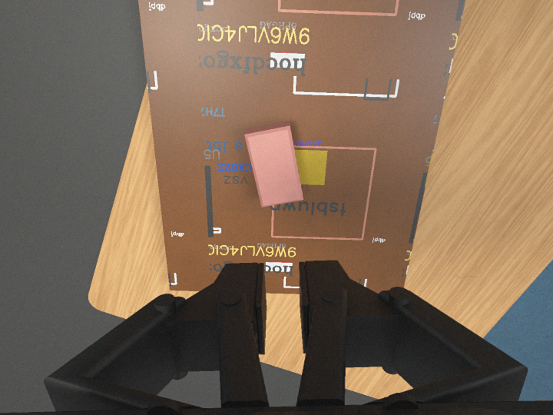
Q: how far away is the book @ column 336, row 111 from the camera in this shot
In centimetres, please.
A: 21.4
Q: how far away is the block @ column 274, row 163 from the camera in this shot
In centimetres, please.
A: 21.2
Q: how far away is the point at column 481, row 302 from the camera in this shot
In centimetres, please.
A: 28.4
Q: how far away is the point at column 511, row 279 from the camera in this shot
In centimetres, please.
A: 27.5
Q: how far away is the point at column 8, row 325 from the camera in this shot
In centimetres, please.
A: 29.7
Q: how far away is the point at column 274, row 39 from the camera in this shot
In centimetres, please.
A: 19.9
